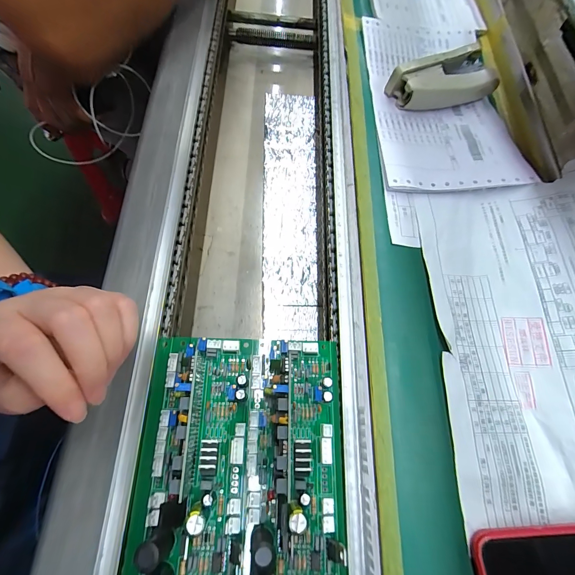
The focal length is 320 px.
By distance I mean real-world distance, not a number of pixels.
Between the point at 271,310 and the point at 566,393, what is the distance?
0.841 feet

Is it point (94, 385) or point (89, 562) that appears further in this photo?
point (89, 562)

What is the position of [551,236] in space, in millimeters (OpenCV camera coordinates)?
(220, -42, 269)

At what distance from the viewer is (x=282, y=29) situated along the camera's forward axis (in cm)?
49.6

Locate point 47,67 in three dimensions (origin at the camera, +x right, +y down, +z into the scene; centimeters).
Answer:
(-26.2, -24.0, 35.3)

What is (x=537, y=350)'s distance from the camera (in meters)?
0.245

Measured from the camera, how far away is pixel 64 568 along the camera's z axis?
0.594ft

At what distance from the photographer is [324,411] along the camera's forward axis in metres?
0.234

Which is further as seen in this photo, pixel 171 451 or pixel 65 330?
pixel 171 451

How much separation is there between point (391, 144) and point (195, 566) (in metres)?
0.361

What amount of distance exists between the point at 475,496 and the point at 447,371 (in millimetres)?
80

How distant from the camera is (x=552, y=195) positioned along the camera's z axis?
282 millimetres

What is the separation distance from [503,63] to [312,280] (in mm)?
327

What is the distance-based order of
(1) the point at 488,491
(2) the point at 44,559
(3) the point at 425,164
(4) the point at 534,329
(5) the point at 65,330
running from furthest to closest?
(3) the point at 425,164 → (4) the point at 534,329 → (1) the point at 488,491 → (2) the point at 44,559 → (5) the point at 65,330

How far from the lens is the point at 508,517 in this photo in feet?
0.689

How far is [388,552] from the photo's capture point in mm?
191

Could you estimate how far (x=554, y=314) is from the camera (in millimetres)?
249

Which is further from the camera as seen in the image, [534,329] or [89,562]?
[534,329]

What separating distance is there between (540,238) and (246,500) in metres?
0.305

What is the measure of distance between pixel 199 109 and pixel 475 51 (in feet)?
0.973

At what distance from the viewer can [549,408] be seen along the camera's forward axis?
230mm

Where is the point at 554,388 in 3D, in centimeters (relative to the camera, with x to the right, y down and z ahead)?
(19.3, 7.3, 23.4)

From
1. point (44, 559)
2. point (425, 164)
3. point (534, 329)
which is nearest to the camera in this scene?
point (44, 559)
